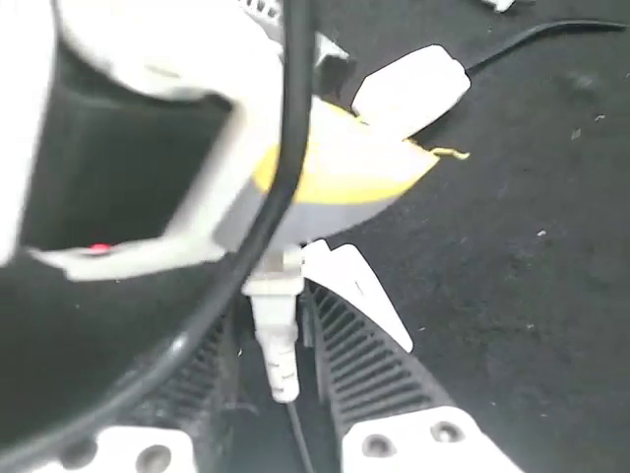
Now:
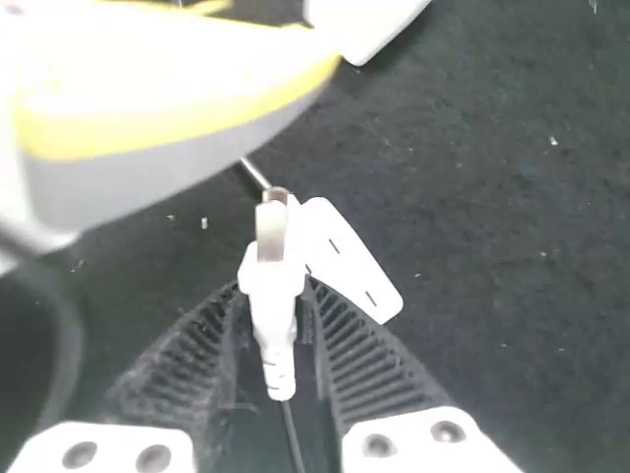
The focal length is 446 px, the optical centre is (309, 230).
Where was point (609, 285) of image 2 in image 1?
[583, 361]
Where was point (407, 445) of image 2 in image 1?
on the gripper
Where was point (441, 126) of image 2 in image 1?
[451, 207]
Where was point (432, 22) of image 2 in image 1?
[450, 126]
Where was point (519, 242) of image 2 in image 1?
[509, 313]
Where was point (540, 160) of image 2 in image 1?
[529, 246]
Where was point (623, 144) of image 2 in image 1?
[596, 244]
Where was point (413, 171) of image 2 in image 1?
[426, 240]
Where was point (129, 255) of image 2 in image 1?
[176, 275]
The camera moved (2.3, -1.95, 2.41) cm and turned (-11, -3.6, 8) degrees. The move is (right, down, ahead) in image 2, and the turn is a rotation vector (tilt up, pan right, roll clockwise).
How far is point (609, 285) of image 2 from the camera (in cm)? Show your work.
In image 1: (583, 361)
Lens distortion: small
Corrected for the turn = (583, 361) rotated by (11, 3.6, -8) degrees = (624, 234)
Shift in y = 234 − 285 = -51 px
Pixels from centre = 234 − 230 = 4 px
Depth = (focal length × move down − pixels from centre × move ahead) / shift = (446 × (-1.95) − 4 × 2.41) / (-51) = (-869.7 − 9.64) / (-51) = -879.34 / (-51) = 17.2 cm
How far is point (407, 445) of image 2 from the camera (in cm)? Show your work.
In image 1: it moves with the camera, so can't triangulate
Depth ≈ 7.4 cm
